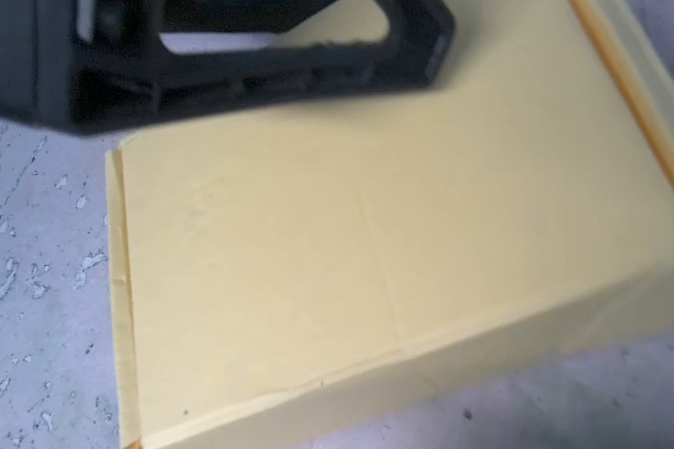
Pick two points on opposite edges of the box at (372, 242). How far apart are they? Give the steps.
Real span ≈ 15.2 cm
Endpoints: (119, 395), (663, 68)
Span in pixels = √((663 − 119)² + (395 − 68)²) = 635 px
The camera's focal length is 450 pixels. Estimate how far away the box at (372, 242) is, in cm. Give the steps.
Distance from the camera = focal length × real span ÷ span in pixels = 450 × 15.2 ÷ 635 = 10.8 cm
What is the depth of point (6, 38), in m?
0.071
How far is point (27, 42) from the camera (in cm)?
7.1
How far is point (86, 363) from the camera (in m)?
0.206
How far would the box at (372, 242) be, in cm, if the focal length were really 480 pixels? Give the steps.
Distance from the camera = focal length × real span ÷ span in pixels = 480 × 15.2 ÷ 635 = 11.5 cm
